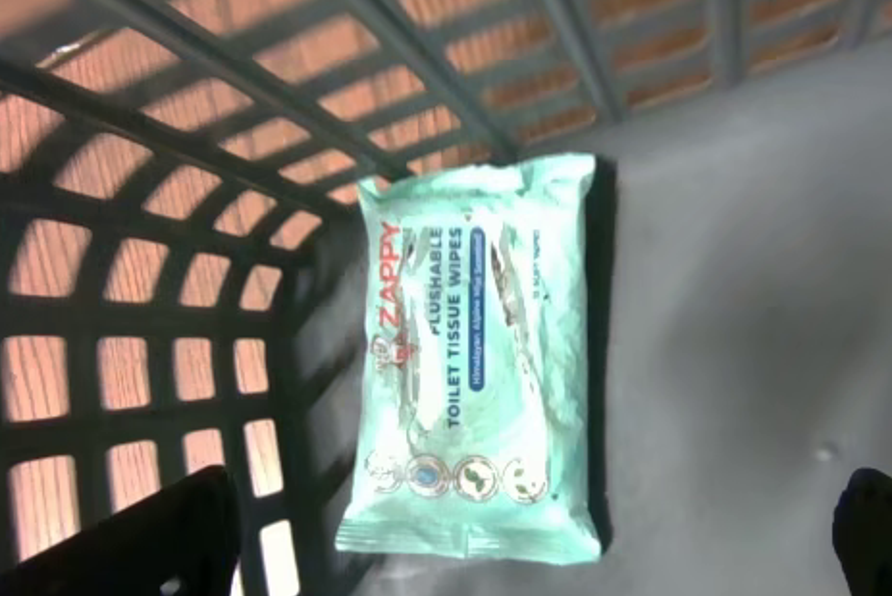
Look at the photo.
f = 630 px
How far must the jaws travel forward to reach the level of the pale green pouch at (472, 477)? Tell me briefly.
Looks like 77 mm.
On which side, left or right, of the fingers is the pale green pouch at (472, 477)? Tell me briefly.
The pale green pouch at (472, 477)? left.
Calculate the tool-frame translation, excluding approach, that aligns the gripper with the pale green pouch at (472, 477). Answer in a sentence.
It's 19 mm to the left and 67 mm down in the gripper's frame.
